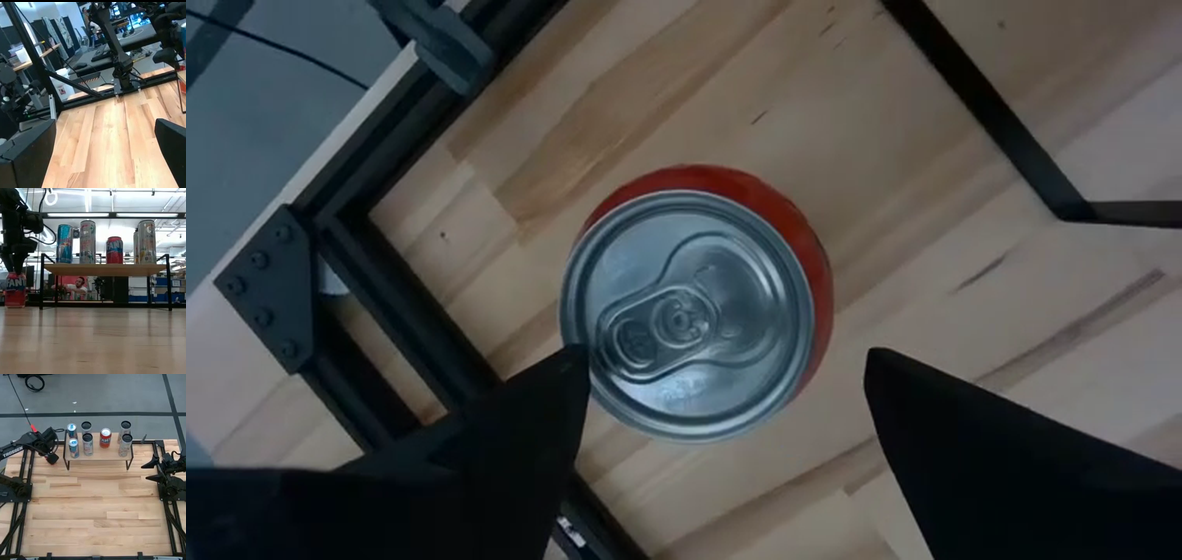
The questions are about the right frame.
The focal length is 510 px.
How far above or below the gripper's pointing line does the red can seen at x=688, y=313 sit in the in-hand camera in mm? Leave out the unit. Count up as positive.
16
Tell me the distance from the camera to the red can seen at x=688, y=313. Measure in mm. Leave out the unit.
100
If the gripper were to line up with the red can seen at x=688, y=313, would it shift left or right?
left
